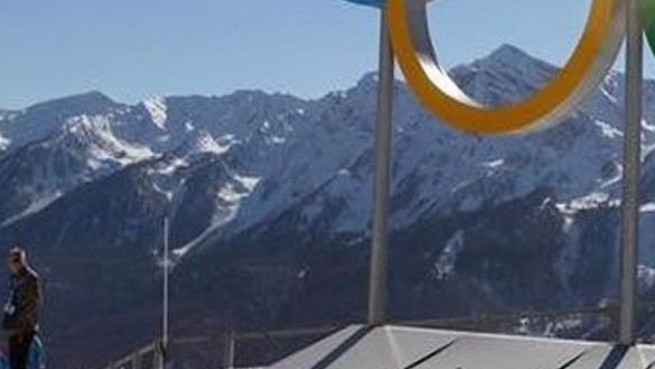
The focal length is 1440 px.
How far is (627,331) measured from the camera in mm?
14401

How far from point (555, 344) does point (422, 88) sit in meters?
3.37

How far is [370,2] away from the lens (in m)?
16.7

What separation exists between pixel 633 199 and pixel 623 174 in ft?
1.66

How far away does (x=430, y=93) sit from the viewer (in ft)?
52.5

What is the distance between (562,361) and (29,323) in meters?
6.50

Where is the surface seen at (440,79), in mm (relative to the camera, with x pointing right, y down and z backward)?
(1258, -1179, -16026)

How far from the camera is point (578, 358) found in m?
14.0

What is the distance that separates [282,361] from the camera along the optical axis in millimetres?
16653

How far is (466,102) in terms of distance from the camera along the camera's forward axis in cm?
1548

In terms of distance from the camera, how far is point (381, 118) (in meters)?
17.0

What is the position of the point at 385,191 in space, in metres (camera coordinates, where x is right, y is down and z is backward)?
(0.68, 0.08, -16.96)

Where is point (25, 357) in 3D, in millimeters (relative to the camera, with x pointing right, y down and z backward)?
(-3537, 2024, -17466)

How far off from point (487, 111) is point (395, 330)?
2711mm

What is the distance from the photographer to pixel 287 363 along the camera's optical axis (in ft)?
52.4

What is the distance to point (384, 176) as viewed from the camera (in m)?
17.1
